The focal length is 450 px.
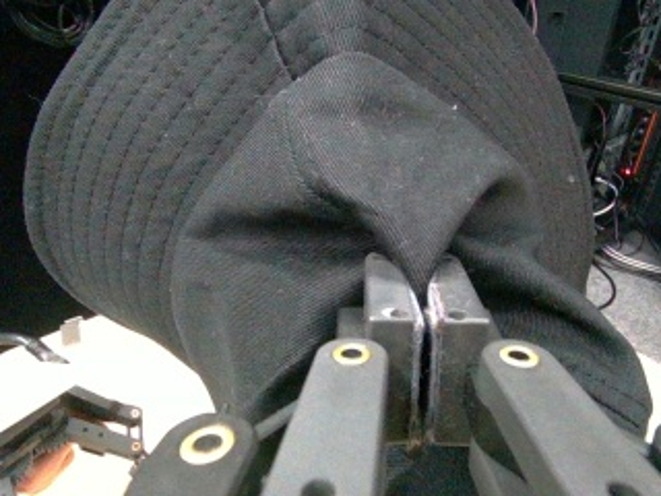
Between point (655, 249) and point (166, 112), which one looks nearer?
point (166, 112)

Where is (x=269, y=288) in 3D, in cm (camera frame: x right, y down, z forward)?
(-1.2, 0.8, 9.4)

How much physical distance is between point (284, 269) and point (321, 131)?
0.095 feet

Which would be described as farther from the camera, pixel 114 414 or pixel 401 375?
pixel 114 414

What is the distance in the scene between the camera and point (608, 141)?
5.128 ft

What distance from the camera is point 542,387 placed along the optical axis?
2.34 inches

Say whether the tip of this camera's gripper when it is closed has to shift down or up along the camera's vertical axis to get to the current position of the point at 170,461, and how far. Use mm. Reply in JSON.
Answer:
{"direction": "down", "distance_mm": 18}

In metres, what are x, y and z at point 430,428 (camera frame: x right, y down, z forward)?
(0.018, 0.033, 0.080)

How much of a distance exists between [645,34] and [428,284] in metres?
1.873

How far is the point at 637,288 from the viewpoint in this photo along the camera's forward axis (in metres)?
1.552

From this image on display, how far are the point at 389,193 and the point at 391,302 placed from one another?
2.3cm

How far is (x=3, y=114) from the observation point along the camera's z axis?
0.950m

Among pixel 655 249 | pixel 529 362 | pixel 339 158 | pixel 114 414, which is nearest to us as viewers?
pixel 529 362

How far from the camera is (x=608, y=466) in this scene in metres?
0.047

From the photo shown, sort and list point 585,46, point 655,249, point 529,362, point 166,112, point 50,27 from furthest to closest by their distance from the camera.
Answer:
point 655,249 > point 585,46 > point 50,27 > point 166,112 > point 529,362

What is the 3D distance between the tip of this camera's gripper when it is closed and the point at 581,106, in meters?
1.375

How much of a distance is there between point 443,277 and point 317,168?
3.3 centimetres

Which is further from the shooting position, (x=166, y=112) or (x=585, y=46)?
(x=585, y=46)

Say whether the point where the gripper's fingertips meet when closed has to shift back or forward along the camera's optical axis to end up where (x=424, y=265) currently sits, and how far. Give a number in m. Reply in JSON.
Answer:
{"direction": "back", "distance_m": 0.024}

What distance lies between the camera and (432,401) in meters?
0.078

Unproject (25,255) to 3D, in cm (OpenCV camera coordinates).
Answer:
(-70.9, 1.7, 109.7)

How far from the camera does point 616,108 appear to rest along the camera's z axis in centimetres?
151.2

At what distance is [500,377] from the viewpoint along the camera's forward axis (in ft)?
0.204

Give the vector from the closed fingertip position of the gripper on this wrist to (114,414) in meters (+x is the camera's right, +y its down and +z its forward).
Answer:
(-0.164, 0.108, 0.206)

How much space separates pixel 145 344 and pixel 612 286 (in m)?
1.613

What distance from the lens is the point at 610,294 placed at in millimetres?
1534

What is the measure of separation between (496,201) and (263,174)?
0.052m
